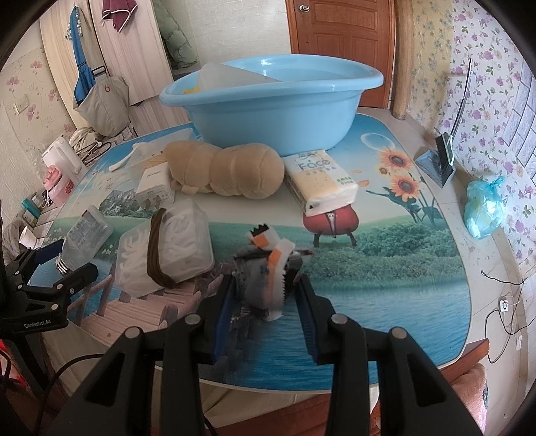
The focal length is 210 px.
**Question:** Turn the picture a full 360 degrees. Is the tissue pack now to the right or left of the plush toy?
[A] right
[B] left
**Answer:** A

**Question:** Which should a helper touch first if told to work through the objects from left to right in this photo, the tissue pack or the plush toy?
[A] the plush toy
[B] the tissue pack
**Answer:** A

